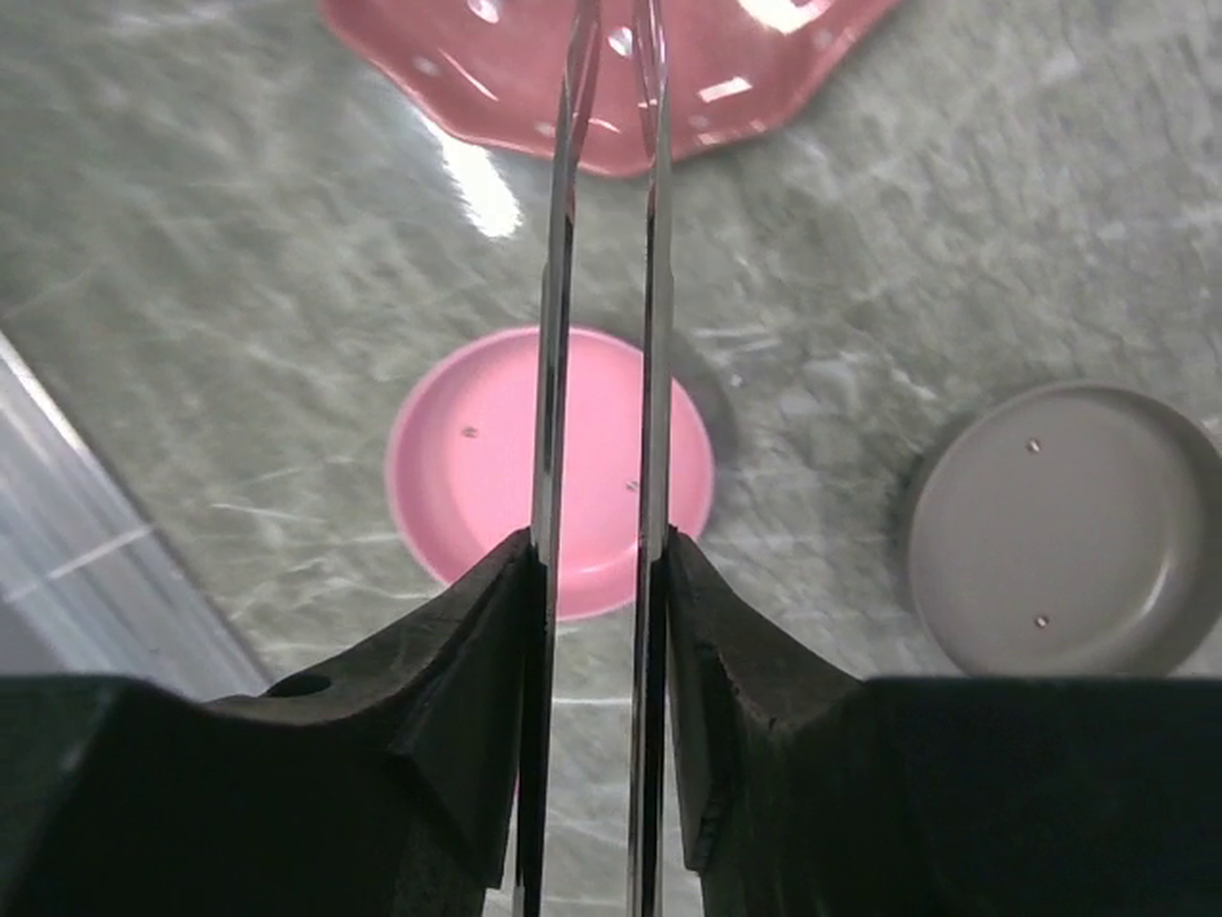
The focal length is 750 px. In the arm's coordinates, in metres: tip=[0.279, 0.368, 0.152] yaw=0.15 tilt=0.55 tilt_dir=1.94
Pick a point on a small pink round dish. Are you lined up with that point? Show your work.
Small pink round dish: at (461, 457)
Where the gripper would land: (664, 381)
Gap right in the picture ≈ -0.073 m
Gap up in the picture ≈ -0.027 m
Picture right, in the arm's axes = (cos(yaw), sin(yaw)) = (cos(0.15), sin(0.15)) = (0.989, 0.149)
Picture up, in the arm's axes = (-sin(yaw), cos(yaw)) = (-0.149, 0.989)
Move = gap right · picture right + gap up · picture up = -0.073 · (0.989, 0.149) + (-0.027) · (-0.149, 0.989) = (-0.068, -0.038) m
Goal = tip + move = (0.279, 0.368) + (-0.068, -0.038) = (0.211, 0.330) m
Length of the move = √((-0.068)² + (-0.038)²) = 0.078 m
Lined up (within 0.02 m)? 0.078 ≥ 0.02, so no
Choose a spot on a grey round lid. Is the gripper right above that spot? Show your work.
Grey round lid: at (1062, 539)
Where the gripper would land: (664, 381)
Gap right in the picture ≈ 0.148 m
Gap up in the picture ≈ -0.056 m
Picture right, in the arm's axes = (cos(yaw), sin(yaw)) = (cos(0.15), sin(0.15)) = (0.989, 0.149)
Picture up, in the arm's axes = (-sin(yaw), cos(yaw)) = (-0.149, 0.989)
Move = gap right · picture right + gap up · picture up = 0.148 · (0.989, 0.149) + (-0.056) · (-0.149, 0.989) = (0.155, -0.033) m
Goal = tip + move = (0.279, 0.368) + (0.155, -0.033) = (0.434, 0.335) m
Length of the move = √(0.155² + (-0.033)²) = 0.158 m
Lined up (within 0.02 m)? 0.158 ≥ 0.02, so no
